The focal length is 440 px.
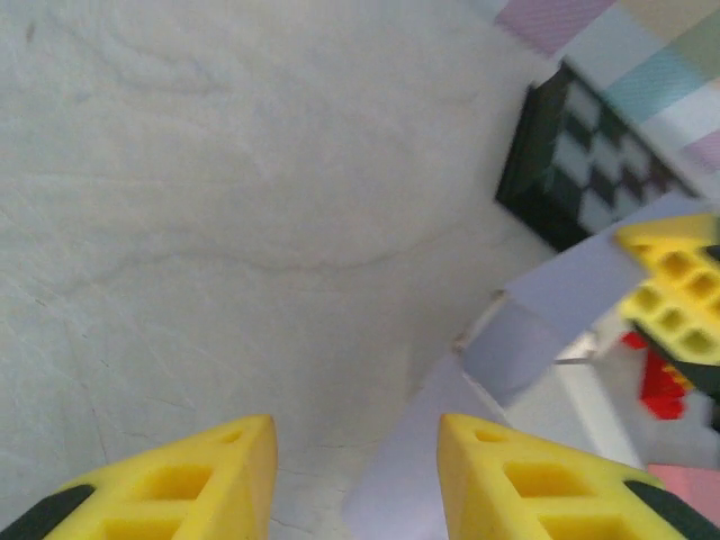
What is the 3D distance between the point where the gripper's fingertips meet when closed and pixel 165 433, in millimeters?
152

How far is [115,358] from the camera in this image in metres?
0.207

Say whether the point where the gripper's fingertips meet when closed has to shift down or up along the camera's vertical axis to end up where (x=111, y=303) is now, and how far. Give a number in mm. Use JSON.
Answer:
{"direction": "up", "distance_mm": 20}

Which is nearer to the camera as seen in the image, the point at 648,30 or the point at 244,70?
the point at 244,70

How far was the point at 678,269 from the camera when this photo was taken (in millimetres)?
177

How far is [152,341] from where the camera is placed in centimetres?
21.7

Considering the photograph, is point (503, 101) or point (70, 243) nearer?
point (70, 243)

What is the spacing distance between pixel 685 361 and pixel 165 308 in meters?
0.236

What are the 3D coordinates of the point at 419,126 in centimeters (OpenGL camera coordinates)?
(5.4, 11.9, -36.2)

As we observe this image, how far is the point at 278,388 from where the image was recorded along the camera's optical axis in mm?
240

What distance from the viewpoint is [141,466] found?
0.069m

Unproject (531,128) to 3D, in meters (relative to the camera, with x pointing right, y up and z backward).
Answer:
(0.168, 0.134, -0.414)

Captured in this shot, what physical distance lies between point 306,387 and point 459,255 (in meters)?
0.161

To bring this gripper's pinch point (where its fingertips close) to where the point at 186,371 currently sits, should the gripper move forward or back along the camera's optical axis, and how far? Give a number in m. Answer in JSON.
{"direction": "forward", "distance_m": 0.127}

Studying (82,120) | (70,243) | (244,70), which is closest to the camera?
(70,243)

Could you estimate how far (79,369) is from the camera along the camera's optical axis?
0.199m

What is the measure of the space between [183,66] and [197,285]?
141mm

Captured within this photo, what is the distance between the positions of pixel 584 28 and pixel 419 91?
0.802ft

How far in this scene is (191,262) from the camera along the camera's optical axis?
0.781ft

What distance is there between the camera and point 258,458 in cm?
7.8

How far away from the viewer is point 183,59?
274 mm

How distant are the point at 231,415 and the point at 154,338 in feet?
0.179

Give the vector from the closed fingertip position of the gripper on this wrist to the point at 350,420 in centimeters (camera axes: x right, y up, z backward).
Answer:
(-0.3, -5.1, -16.2)

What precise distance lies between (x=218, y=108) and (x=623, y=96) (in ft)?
1.681

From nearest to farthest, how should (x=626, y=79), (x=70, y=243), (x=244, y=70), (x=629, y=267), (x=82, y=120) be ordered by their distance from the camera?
(x=629, y=267) < (x=70, y=243) < (x=82, y=120) < (x=244, y=70) < (x=626, y=79)

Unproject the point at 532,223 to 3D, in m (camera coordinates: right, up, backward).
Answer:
(0.155, 0.042, -0.382)

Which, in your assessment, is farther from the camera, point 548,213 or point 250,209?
point 548,213
